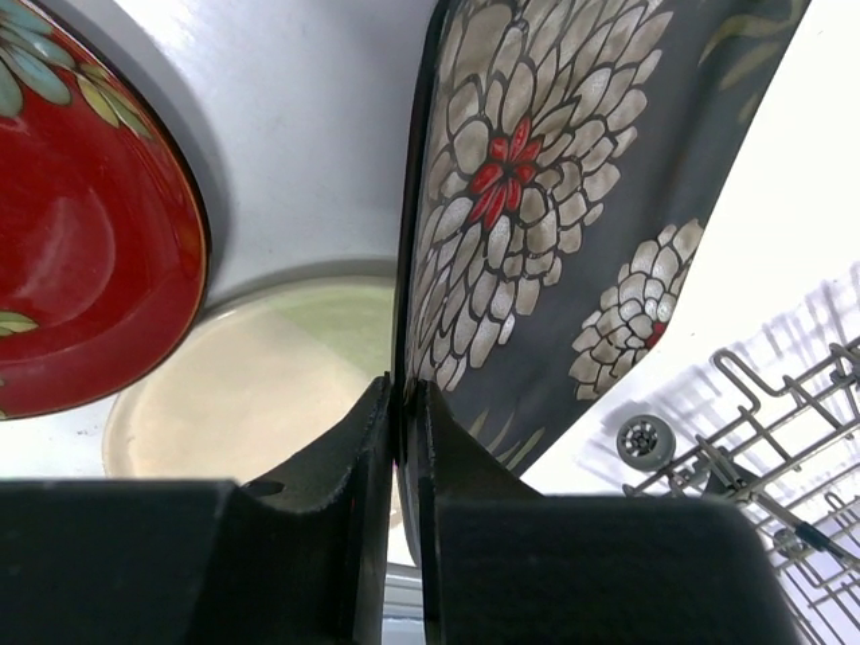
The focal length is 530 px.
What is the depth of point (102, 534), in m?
0.03
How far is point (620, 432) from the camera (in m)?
0.34
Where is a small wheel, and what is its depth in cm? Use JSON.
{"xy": [647, 437], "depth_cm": 32.5}
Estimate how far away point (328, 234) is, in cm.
20.0
